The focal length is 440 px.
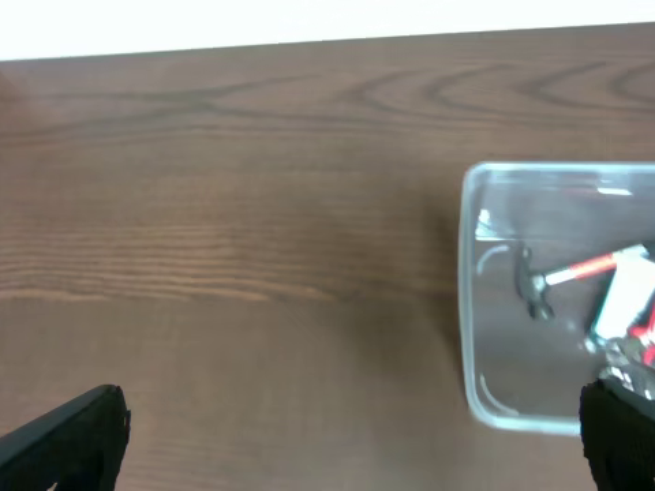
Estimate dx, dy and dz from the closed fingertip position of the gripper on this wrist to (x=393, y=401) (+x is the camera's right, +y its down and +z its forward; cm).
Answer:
(4.5, 9.0, 25.4)

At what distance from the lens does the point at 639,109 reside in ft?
1.44

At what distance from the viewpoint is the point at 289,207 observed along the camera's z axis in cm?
45.3

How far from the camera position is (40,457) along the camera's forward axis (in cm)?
7.4

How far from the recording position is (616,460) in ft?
0.26

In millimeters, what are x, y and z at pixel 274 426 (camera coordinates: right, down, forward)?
(-41, 144, 357)

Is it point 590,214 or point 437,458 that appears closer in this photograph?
point 437,458

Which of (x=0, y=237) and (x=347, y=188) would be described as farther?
(x=0, y=237)

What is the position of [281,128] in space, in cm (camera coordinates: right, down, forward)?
(-5.0, -13.1, 50.5)

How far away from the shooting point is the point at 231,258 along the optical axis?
0.44m

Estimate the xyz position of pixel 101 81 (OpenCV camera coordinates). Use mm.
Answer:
(-288, -211, 594)

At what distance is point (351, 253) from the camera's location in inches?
16.45

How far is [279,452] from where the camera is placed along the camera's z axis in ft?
1.14

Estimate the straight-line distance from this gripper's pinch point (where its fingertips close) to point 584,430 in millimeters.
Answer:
48

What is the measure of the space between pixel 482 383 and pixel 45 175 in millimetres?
515

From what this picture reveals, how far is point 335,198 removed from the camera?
0.45 meters

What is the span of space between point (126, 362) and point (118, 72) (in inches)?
15.32

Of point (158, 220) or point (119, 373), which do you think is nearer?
point (119, 373)

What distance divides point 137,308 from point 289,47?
365 mm

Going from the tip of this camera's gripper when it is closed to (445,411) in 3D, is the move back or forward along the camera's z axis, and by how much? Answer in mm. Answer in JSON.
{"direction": "forward", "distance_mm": 244}

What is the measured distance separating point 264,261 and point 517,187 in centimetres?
23.6

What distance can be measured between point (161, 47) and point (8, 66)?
217mm

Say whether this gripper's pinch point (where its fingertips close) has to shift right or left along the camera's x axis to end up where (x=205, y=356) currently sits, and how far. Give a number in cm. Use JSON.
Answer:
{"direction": "left", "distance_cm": 11.3}

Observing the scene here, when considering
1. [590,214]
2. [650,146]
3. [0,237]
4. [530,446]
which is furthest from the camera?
[0,237]

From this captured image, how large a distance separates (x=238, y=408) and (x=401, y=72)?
40.2 cm

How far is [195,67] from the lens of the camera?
579 millimetres

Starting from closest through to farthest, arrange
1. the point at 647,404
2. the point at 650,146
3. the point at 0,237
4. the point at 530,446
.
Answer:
the point at 647,404
the point at 530,446
the point at 650,146
the point at 0,237
